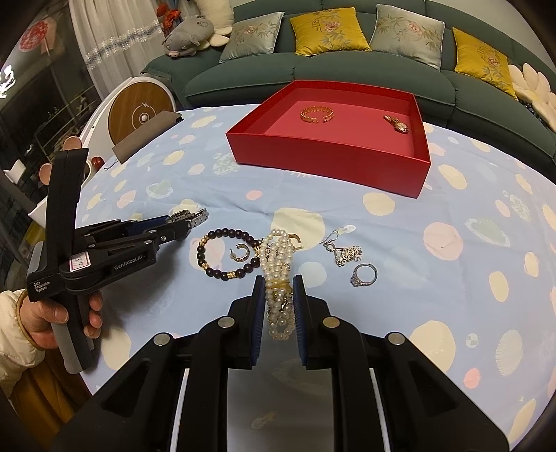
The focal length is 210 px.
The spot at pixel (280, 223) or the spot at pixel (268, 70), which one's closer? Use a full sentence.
Out of the spot at pixel (268, 70) and the spot at pixel (280, 223), closest to the camera is the spot at pixel (280, 223).

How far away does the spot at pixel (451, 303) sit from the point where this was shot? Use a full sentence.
The spot at pixel (451, 303) lies at roughly 12.6 cm from the camera.

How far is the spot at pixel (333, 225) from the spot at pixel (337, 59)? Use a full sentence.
A string stretched from the spot at pixel (333, 225) to the spot at pixel (337, 59) would measure 93.0 cm.

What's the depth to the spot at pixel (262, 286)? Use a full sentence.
The photo places the spot at pixel (262, 286) at a depth of 10.4 cm.

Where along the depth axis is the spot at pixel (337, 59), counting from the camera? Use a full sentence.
The camera is separated from the spot at pixel (337, 59) by 71.4 cm.

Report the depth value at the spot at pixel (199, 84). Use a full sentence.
The camera is separated from the spot at pixel (199, 84) by 96.1 cm.

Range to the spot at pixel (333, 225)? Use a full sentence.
The distance between the lens and the spot at pixel (333, 225) is 19.7 cm.

